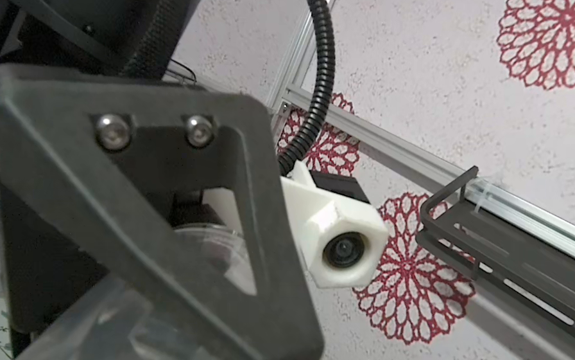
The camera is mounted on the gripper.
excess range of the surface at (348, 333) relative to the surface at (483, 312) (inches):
5
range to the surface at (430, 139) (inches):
25
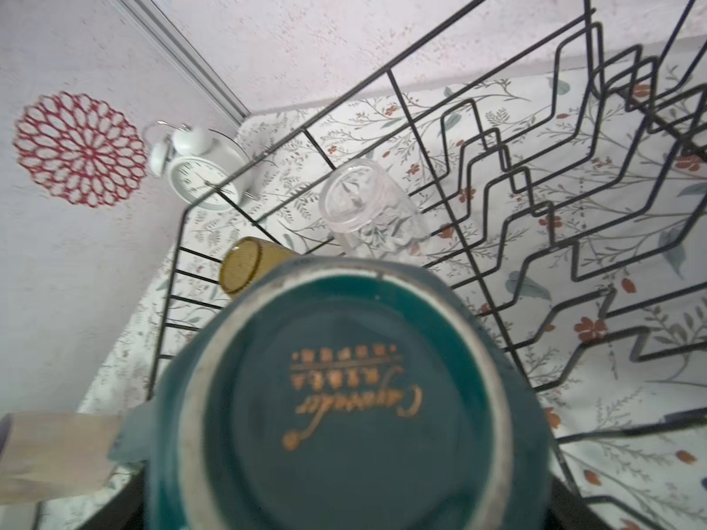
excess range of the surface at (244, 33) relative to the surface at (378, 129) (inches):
3
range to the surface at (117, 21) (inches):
19
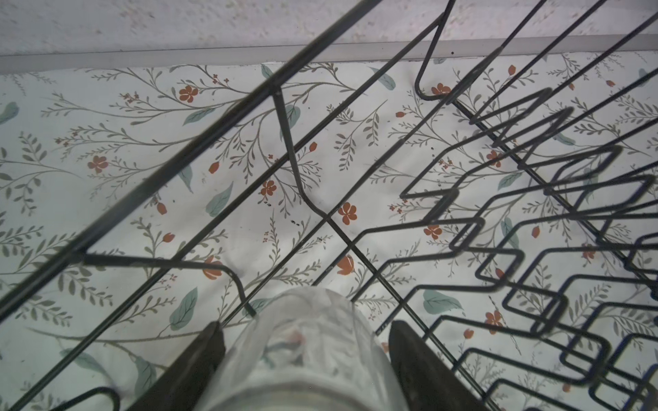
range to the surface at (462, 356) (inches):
7
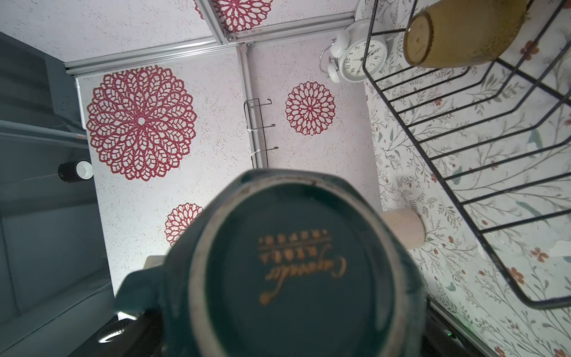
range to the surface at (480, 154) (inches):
11
